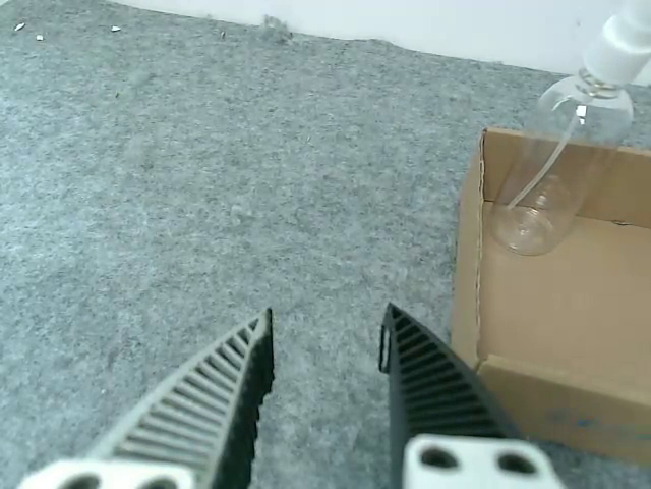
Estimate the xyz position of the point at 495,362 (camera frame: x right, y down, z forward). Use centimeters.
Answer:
(7.4, 4.9, 19.9)

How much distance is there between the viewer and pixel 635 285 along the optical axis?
274mm

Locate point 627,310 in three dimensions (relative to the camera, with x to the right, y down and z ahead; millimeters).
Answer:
(175, 35, 265)

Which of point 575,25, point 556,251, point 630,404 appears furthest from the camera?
point 575,25

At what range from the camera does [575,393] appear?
194 mm

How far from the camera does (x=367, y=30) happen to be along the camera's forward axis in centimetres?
46.2

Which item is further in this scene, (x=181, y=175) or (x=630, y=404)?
(x=181, y=175)

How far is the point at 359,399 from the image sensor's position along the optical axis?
0.227 meters

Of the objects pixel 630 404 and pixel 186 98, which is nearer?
pixel 630 404

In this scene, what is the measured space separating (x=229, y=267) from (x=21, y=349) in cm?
11.3

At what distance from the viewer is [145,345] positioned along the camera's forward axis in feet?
0.783

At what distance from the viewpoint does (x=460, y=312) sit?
238 mm

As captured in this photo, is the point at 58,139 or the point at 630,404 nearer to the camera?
the point at 630,404

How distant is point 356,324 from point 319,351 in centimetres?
2.6

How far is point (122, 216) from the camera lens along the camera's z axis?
0.977 ft

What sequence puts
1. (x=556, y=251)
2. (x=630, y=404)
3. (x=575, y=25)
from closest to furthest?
(x=630, y=404)
(x=556, y=251)
(x=575, y=25)

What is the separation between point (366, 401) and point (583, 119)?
0.178m

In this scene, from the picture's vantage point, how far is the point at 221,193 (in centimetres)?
31.1

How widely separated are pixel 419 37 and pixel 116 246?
0.350 metres

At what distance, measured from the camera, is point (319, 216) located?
300mm

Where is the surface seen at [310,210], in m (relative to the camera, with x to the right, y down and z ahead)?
(-0.009, -0.026, 0.303)

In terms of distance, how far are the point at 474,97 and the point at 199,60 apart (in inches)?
9.60

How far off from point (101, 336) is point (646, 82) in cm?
49.1
